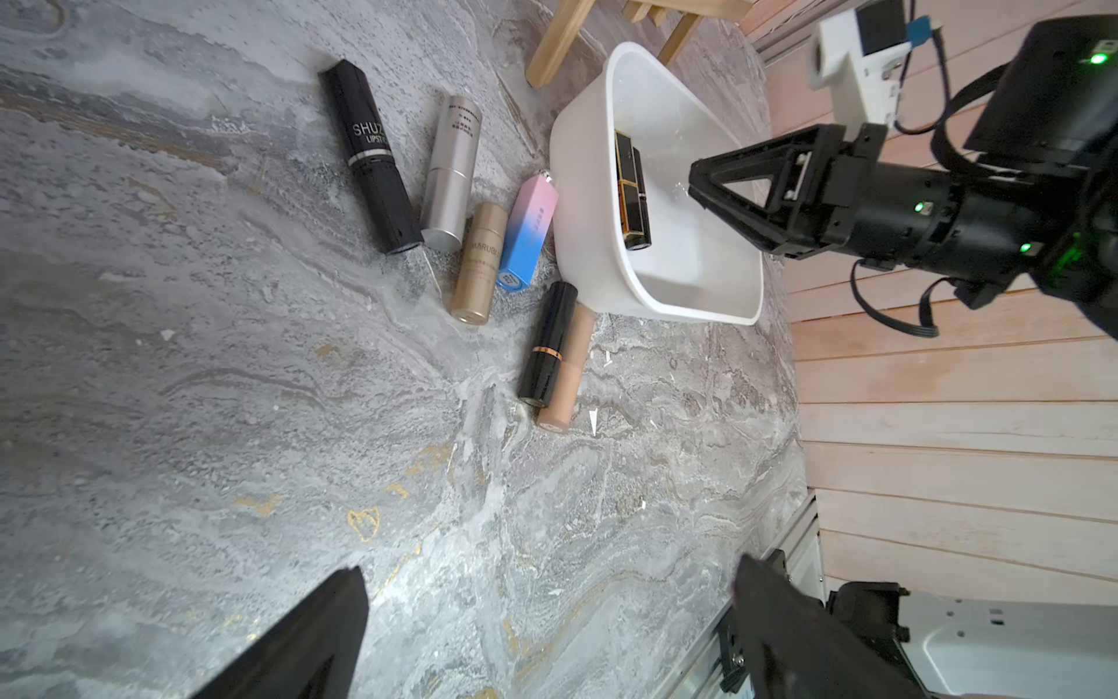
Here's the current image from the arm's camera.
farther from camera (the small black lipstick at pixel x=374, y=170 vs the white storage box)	white storage box
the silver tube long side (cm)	8
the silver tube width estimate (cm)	2
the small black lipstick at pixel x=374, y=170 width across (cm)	2
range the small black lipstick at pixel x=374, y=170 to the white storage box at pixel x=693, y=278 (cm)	32
